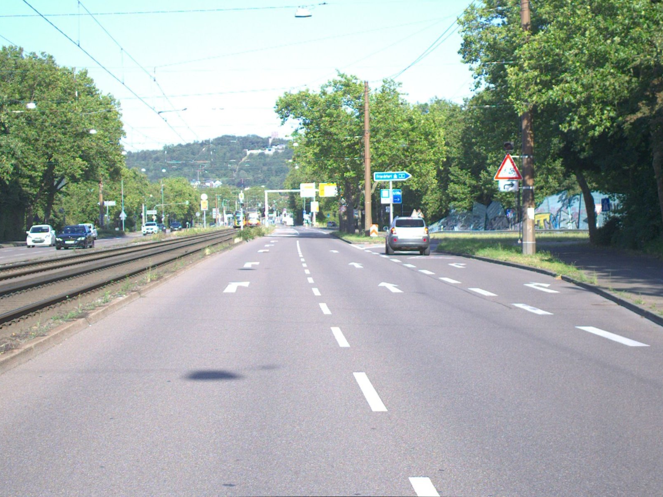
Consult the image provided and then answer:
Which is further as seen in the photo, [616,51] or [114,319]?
[616,51]

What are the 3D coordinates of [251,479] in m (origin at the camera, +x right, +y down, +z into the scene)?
(-0.46, 1.32, 8.16)

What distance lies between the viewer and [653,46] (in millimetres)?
46413

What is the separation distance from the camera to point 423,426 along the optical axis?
10.3 meters

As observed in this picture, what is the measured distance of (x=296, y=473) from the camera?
8429mm

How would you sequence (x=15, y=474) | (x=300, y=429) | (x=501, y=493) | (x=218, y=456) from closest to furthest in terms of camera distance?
(x=501, y=493)
(x=15, y=474)
(x=218, y=456)
(x=300, y=429)

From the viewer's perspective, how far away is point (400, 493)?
25.3ft

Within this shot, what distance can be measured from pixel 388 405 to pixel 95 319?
367 inches

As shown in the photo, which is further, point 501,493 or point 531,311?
point 531,311

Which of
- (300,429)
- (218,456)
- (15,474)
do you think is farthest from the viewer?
(300,429)

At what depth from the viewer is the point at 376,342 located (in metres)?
17.4

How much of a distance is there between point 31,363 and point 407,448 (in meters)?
6.31

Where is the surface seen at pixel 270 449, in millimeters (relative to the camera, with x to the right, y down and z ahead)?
(-397, 1303, 9285)

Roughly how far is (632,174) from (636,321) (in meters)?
46.5

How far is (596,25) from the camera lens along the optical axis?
52786 mm

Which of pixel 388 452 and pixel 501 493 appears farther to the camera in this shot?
pixel 388 452

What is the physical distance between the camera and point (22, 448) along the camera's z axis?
363 inches

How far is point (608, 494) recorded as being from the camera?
782 centimetres

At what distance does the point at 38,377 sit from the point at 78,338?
4.23 meters

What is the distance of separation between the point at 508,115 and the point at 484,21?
951 centimetres

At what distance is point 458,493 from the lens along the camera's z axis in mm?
7804

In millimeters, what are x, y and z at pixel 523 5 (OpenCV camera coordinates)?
(8294, -10431, 61317)

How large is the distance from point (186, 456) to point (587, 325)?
1201 centimetres
